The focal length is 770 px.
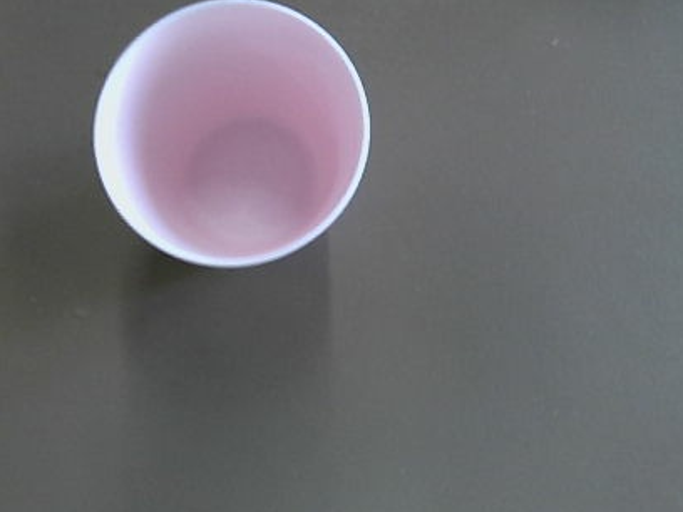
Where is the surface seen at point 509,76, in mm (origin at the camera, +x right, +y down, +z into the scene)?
(65, -70, 302)

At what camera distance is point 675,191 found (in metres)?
0.30

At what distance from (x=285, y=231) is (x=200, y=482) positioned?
0.10m

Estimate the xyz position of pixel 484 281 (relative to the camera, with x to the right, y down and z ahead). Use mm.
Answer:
(53, 10, 295)

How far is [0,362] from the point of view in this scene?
0.28 metres

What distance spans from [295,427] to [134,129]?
12.4 centimetres

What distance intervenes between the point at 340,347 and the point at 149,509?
3.59 inches

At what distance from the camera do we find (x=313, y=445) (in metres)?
0.29

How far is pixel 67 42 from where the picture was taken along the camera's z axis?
0.965 ft

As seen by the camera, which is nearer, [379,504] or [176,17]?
[176,17]

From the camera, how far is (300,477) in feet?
0.94

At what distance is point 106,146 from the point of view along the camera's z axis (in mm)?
212

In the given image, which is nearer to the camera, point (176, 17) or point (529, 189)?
point (176, 17)

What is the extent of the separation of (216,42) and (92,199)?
0.09 meters

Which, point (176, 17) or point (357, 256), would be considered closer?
point (176, 17)

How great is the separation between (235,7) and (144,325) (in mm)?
128

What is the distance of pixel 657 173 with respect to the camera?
0.30 meters

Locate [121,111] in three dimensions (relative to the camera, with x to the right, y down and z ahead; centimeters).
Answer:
(-6.4, -4.2, 22.0)

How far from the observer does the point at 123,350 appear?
0.939 feet

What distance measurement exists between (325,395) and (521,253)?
9.1 centimetres

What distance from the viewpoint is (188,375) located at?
28.7 centimetres
